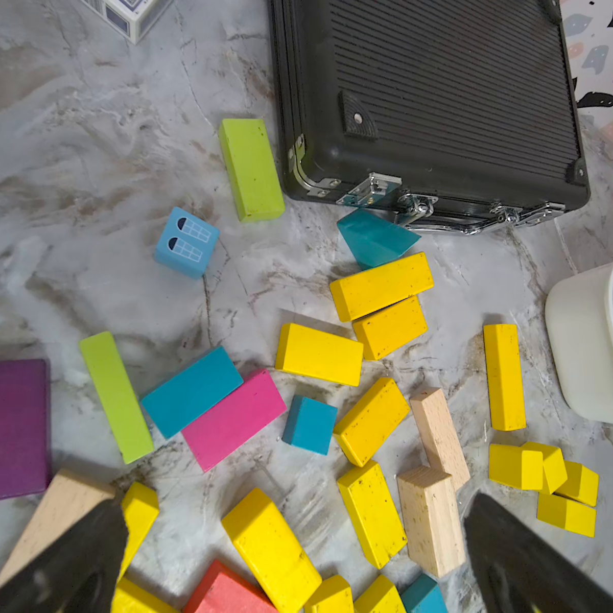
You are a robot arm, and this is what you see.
Suppose the photo is turned upside down. Does the light-blue cube @ 186,243 end up nearer the bottom than the yellow block @ 265,541?
yes

If a bug swapped left and right in a detector, which object would it wrongly call the right one, the yellow bar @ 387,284 or the red block @ 224,592?
the red block

Which of the two gets the larger horizontal pixel coordinate, the red block @ 224,592 or the yellow bar?
the yellow bar

A puck slides from the light-blue cube @ 186,243 horizontally toward the left border of the image. Will it go over the image's central vertical line?
no

If one sentence says the light-blue cube @ 186,243 is not left of centre and another says the light-blue cube @ 186,243 is not right of centre, which sentence is correct, the first or the second?
the second

